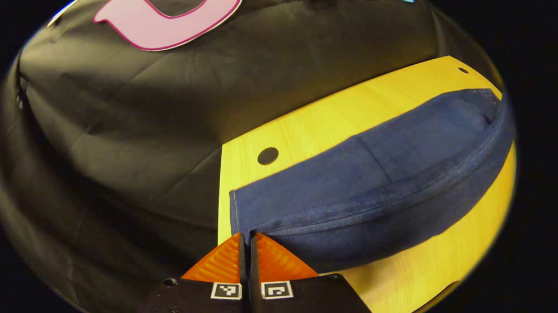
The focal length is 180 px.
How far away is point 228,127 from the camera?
0.463 m

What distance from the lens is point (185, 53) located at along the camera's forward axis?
28.6 cm

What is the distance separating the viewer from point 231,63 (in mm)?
332

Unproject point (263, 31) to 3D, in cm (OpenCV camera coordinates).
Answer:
(-1.9, -31.0, 29.8)

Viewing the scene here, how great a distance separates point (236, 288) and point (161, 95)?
44.1cm

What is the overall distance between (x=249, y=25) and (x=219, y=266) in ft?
1.443

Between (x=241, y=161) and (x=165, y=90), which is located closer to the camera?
(x=165, y=90)

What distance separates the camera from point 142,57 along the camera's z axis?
0.829 ft

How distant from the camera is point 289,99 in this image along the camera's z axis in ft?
1.477

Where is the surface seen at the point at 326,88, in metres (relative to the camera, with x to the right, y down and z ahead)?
(0.135, -0.210, 0.447)

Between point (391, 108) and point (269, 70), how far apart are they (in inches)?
11.91

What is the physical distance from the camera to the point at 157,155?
0.448 m

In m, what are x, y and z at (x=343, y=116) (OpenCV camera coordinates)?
(0.157, -0.108, 0.405)

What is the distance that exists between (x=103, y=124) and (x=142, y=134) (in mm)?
136

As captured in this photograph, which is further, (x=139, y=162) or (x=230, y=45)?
(x=139, y=162)

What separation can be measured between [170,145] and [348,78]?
1.812 ft

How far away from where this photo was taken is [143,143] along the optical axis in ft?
1.336

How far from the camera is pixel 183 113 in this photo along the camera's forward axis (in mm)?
392

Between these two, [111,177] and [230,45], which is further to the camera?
[111,177]

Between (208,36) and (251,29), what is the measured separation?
9.5cm

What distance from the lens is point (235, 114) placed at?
17.31 inches
